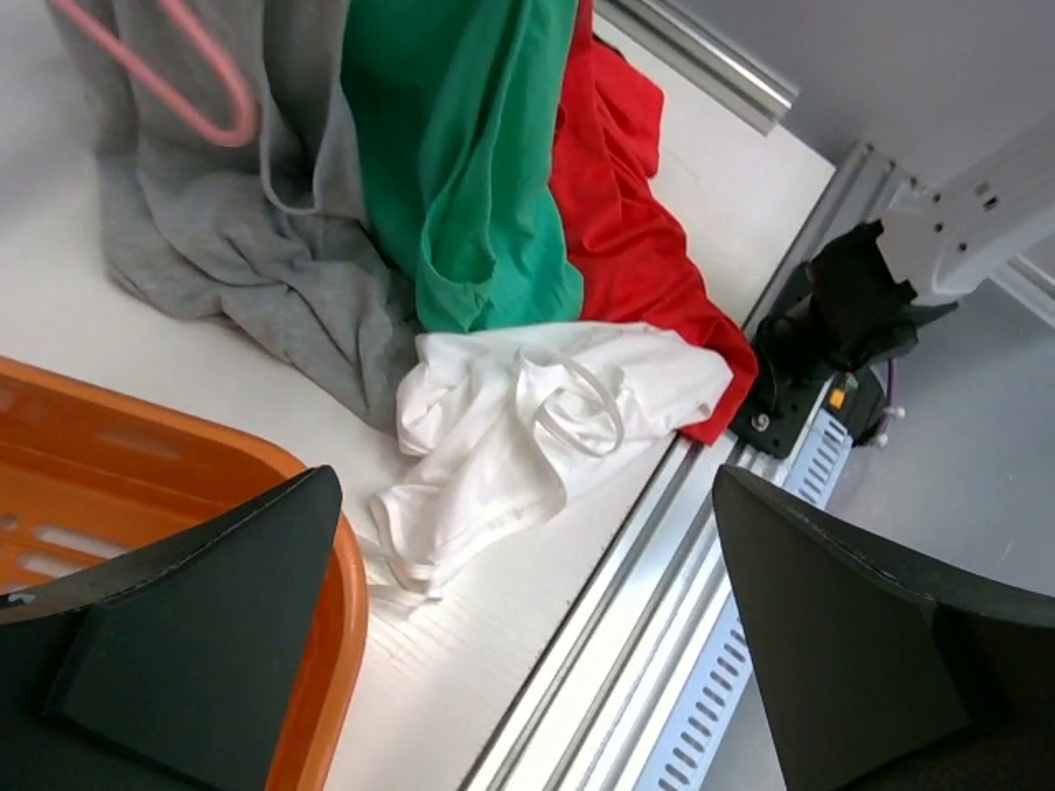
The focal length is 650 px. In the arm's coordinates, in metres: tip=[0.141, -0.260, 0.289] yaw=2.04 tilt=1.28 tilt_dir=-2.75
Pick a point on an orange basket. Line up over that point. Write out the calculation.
Orange basket: pixel (107, 470)
Spot straight below the gripper: (421, 592)
Gap right in the picture ~ -0.167 m
Gap up in the picture ~ 0.054 m
Picture right, in the arm's axes = (cos(yaw), sin(yaw)) = (cos(2.04), sin(2.04)) = (-0.452, 0.892)
Picture up, in the arm's axes = (-sin(yaw), cos(yaw)) = (-0.892, -0.452)
Move = gap right * picture right + gap up * picture up = -0.167 * (-0.452, 0.892) + 0.054 * (-0.892, -0.452) = (0.027, -0.173) m
Target = tip + move = (0.141, -0.260) + (0.027, -0.173) = (0.168, -0.433) m
Distance to move = sqrt(0.027**2 + (-0.173)**2) = 0.175 m
Already lined up (within 0.02 m)? 0.175 >= 0.02, so no
